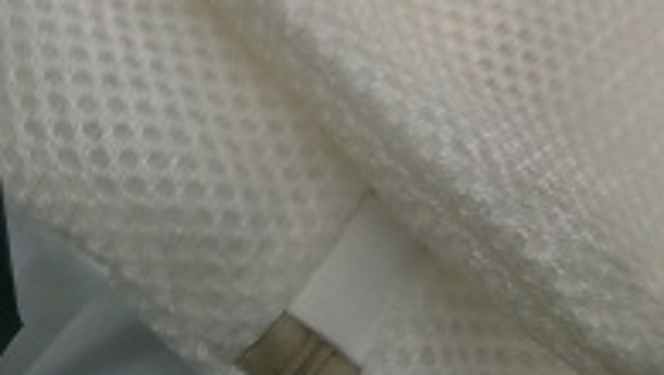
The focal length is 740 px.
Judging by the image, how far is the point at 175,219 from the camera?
9.9 centimetres

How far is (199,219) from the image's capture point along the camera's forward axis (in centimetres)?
9.9

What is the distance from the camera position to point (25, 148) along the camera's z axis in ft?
0.315

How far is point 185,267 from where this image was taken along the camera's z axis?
10.0 centimetres

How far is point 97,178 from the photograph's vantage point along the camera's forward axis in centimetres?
9.7

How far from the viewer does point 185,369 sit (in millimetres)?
155

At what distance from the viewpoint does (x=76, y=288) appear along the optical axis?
149mm

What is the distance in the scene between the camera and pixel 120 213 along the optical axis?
0.321 feet
